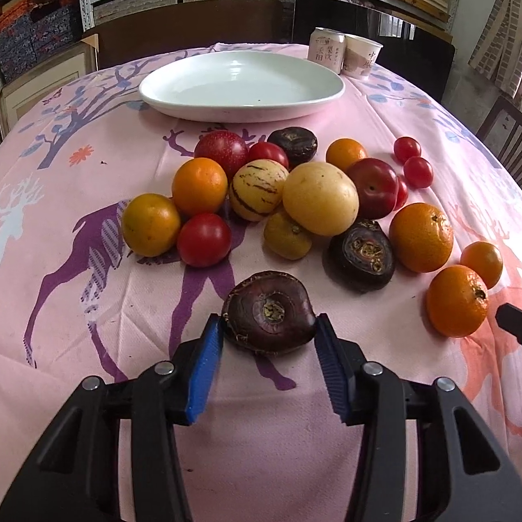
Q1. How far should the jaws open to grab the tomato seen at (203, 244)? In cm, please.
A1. 3.0 centimetres

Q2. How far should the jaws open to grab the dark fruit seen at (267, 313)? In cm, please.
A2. 4.1 centimetres

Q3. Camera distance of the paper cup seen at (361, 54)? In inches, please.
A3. 12.4 inches

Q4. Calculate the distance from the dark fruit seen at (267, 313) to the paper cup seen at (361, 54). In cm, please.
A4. 46.8 centimetres

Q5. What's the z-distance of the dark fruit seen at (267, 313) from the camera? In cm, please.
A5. 11.2 centimetres

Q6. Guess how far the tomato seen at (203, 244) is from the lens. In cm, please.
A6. 13.3 centimetres

